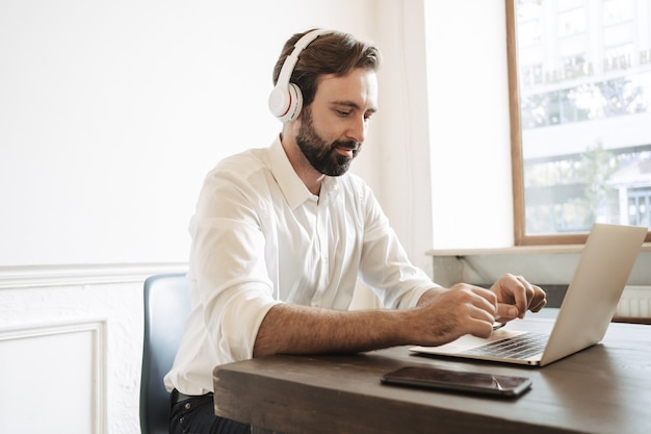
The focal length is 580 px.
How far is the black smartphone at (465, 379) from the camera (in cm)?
65.8
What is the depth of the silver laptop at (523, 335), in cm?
87.9
